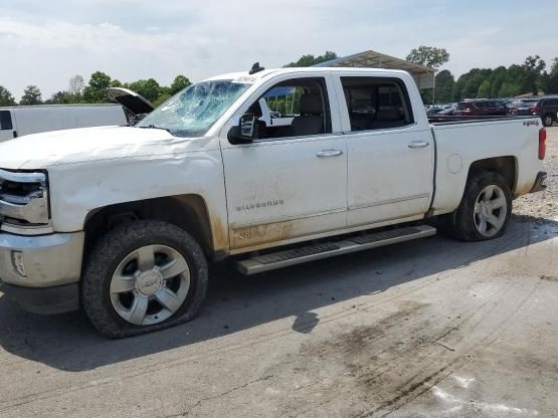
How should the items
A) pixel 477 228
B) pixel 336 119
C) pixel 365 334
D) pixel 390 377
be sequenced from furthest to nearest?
pixel 477 228, pixel 336 119, pixel 365 334, pixel 390 377

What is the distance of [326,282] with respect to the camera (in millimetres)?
5032

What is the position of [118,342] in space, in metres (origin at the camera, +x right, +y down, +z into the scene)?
(-1.18, 0.98, 3.82)

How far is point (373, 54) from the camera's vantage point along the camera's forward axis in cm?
1930

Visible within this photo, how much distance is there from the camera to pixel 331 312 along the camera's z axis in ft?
14.2

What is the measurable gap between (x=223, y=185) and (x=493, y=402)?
2.38 meters

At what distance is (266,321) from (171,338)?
773 mm

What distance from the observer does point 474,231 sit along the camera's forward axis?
243 inches

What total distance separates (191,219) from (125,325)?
0.98 m

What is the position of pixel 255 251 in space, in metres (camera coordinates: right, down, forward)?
(-0.21, 0.38, 4.69)

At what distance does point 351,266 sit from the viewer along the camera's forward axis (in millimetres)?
5491

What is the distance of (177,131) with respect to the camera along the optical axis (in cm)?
442

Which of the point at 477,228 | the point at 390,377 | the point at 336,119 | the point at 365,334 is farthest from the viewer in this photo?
the point at 477,228

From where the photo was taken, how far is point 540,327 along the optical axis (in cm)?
403

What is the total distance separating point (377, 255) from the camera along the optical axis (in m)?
5.85

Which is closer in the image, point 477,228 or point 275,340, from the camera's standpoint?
point 275,340

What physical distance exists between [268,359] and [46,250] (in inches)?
65.8

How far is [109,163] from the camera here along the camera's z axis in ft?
12.0

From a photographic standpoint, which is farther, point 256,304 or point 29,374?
point 256,304

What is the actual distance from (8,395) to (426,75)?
22650 millimetres

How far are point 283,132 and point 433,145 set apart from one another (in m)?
1.57

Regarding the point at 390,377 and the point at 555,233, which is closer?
the point at 390,377

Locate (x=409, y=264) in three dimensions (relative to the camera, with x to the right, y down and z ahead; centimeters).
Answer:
(137, 59, 554)
